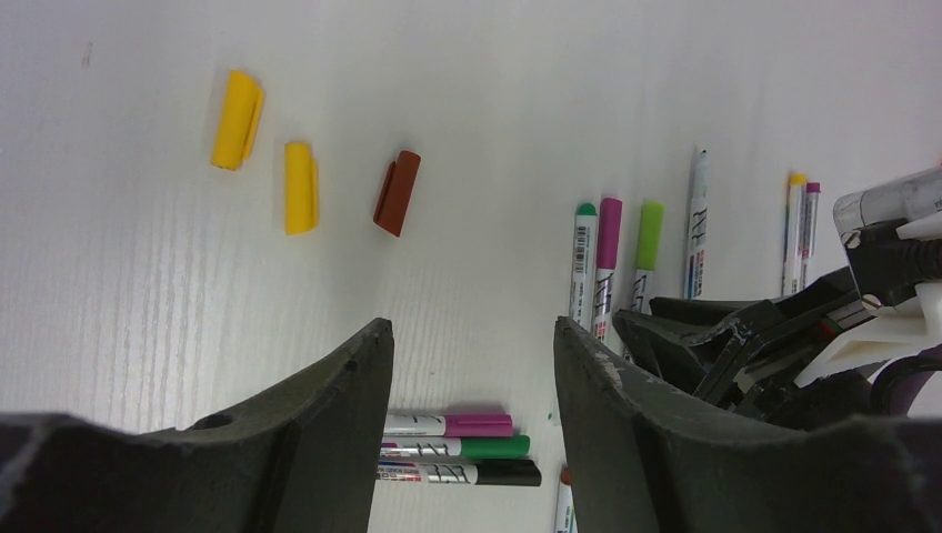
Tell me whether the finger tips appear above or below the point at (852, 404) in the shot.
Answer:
above
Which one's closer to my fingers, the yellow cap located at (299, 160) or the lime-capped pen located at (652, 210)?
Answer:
yellow cap
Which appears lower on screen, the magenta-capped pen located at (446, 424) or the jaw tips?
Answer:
the magenta-capped pen located at (446, 424)
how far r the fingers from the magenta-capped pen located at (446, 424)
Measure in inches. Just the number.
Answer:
4.9
